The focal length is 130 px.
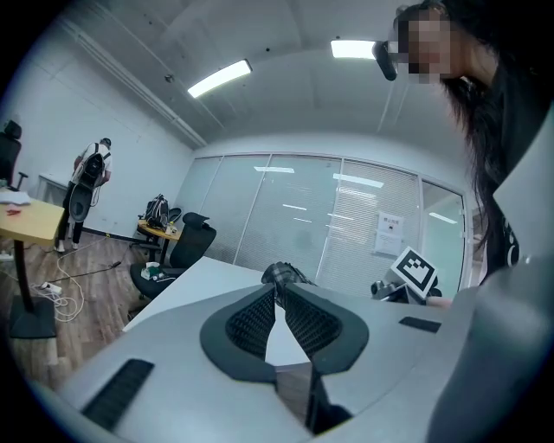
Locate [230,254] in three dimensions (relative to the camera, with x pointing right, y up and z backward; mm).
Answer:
(-654, -462, -1713)

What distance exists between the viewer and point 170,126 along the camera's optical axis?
6.781 feet

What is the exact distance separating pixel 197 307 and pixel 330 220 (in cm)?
151.4

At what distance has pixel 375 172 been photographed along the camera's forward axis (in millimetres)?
1382

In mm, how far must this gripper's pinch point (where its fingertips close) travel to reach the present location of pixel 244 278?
889

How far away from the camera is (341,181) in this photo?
1.498 m

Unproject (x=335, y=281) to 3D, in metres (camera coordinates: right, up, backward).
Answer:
(0.607, -0.642, -1.254)

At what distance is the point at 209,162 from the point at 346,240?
285.1 centimetres

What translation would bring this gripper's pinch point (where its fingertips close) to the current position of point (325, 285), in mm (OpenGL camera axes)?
(493, -640, -1165)

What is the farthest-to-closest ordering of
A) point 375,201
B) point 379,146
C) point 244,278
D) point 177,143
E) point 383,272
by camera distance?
1. point 177,143
2. point 379,146
3. point 375,201
4. point 383,272
5. point 244,278

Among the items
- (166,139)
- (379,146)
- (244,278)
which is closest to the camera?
(244,278)

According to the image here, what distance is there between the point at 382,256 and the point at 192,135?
3.958m

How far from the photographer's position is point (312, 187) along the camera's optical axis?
62.89 inches

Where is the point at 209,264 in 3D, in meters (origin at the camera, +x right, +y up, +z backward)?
(-0.524, -0.327, -0.900)

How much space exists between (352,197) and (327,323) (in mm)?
1627

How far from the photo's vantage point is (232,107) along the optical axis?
2.068 meters

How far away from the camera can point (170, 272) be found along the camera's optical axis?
706mm

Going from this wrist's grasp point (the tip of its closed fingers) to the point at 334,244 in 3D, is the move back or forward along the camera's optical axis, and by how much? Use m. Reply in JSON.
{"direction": "forward", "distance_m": 1.247}

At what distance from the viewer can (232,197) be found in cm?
196.2

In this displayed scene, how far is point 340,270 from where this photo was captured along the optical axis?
1.269m

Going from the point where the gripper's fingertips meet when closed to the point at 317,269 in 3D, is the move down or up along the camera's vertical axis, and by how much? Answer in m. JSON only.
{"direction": "down", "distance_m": 0.473}

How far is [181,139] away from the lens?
2406 mm

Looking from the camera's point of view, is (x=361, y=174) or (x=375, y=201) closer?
(x=375, y=201)

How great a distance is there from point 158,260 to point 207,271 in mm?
1742

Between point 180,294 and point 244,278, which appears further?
point 244,278

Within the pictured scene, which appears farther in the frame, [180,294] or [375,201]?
[375,201]

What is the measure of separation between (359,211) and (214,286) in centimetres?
153.2
